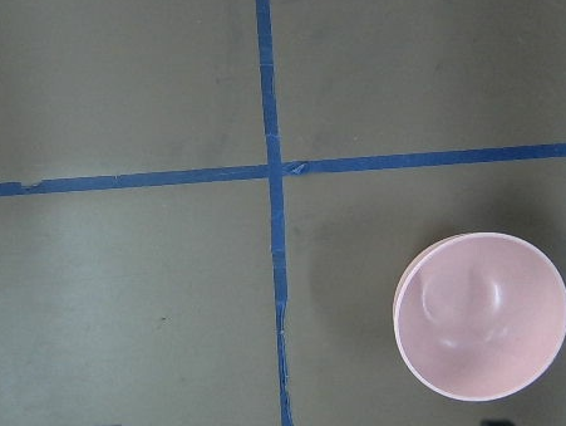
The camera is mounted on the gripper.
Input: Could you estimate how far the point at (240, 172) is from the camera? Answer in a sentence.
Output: The estimated depth of the point at (240, 172) from the camera is 0.427 m.
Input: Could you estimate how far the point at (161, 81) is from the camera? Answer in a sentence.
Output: The estimated depth of the point at (161, 81) from the camera is 0.415 m.
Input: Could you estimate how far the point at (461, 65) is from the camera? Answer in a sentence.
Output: The estimated depth of the point at (461, 65) from the camera is 0.426 m.
